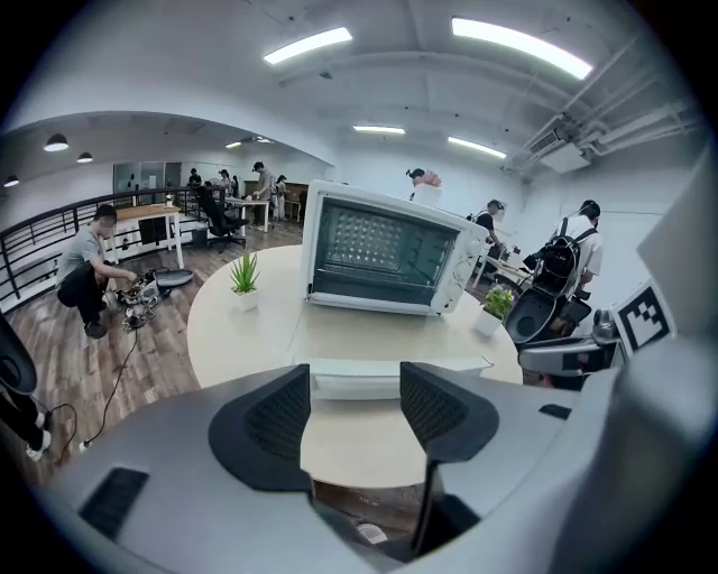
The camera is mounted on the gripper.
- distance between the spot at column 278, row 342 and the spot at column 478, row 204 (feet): 16.9
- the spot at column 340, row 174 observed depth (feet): 15.4
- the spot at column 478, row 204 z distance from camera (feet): 11.8
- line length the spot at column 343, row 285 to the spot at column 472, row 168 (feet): 17.0
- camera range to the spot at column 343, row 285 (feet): 1.3
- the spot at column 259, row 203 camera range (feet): 10.4
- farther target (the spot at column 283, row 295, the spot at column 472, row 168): spot at column 472, row 168
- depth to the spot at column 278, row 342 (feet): 0.9
